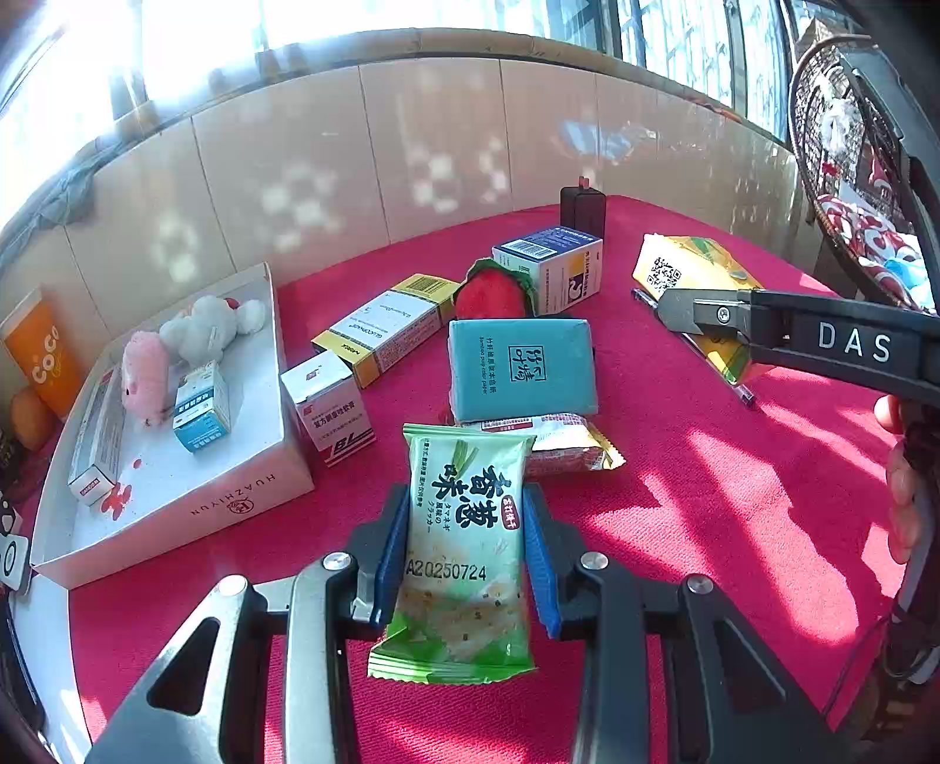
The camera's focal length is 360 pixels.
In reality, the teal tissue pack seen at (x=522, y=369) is 4.9 centimetres wide.
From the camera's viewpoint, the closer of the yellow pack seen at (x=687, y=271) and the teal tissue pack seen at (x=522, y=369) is the yellow pack.
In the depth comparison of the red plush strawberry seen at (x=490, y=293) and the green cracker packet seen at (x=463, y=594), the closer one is the green cracker packet.
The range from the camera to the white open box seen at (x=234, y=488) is 14.6 centimetres.
